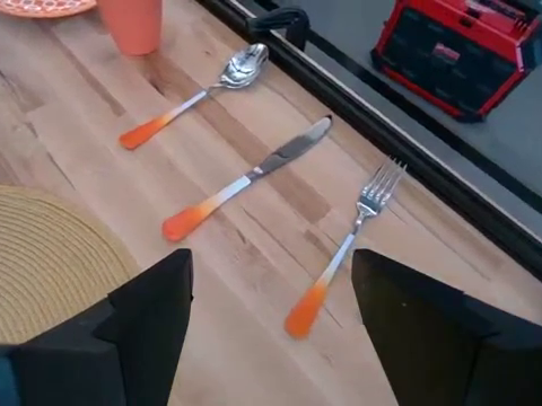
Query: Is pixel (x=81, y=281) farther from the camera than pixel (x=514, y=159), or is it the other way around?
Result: Pixel (x=514, y=159).
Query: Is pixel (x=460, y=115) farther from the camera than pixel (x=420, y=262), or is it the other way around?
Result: Pixel (x=460, y=115).
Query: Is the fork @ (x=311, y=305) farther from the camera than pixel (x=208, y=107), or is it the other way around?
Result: Pixel (x=208, y=107).
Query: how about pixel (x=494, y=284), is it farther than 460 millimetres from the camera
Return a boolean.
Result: False
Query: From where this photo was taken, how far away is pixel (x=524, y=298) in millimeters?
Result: 361 millimetres.
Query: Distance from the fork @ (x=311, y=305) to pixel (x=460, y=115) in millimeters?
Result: 1516 millimetres.
